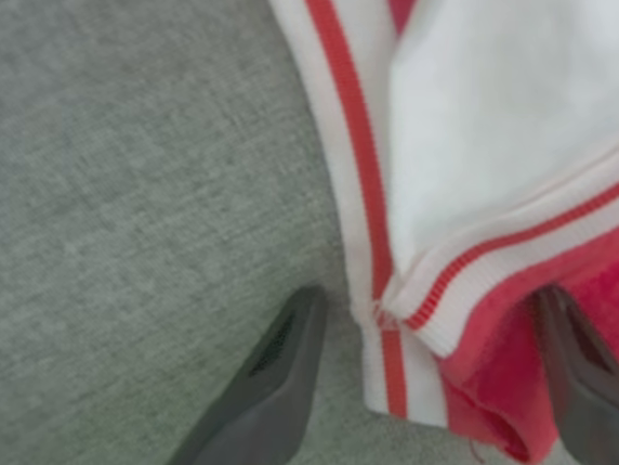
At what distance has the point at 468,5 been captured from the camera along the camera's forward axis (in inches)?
2.92

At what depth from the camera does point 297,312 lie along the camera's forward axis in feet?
0.287

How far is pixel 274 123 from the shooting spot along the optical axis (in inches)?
3.30

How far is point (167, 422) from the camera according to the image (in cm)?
9.9

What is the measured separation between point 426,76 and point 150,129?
4.2 cm

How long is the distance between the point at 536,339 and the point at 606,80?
1.83 inches

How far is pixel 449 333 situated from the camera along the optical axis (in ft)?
0.290

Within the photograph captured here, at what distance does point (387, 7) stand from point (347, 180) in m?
0.026

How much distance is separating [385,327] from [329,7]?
5.2 centimetres

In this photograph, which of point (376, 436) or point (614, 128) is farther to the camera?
point (376, 436)

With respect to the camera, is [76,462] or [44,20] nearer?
[44,20]

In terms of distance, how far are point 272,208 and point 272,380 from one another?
2.7cm

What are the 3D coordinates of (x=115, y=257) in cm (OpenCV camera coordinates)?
(-3.0, 0.4, 9.0)

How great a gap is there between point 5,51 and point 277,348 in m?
0.057

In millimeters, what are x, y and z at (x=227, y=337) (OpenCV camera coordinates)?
(-14, 18, 94)

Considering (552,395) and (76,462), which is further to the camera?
(76,462)

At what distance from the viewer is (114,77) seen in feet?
0.273

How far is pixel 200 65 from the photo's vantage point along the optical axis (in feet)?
0.269

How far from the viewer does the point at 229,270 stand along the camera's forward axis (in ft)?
0.296

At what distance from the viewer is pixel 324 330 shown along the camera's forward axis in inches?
3.58

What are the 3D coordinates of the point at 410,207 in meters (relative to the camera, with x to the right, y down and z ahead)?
(0.017, -0.004, 0.085)
